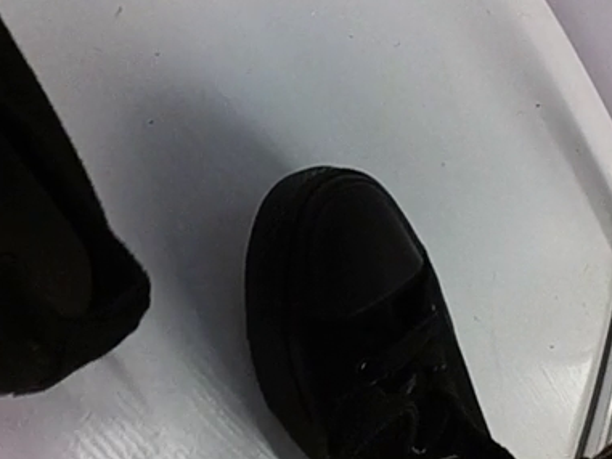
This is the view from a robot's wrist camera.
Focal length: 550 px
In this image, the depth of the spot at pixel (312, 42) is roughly 10 in.
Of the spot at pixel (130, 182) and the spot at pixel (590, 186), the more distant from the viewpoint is the spot at pixel (590, 186).
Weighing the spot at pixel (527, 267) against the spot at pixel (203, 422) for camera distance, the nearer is the spot at pixel (203, 422).
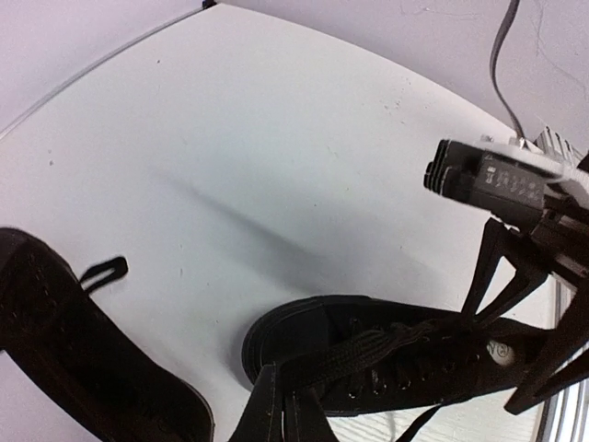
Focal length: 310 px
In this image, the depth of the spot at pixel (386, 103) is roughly 16 in.
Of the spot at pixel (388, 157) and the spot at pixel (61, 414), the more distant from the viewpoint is the spot at pixel (388, 157).
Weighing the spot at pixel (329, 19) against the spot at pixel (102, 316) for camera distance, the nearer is the spot at pixel (102, 316).
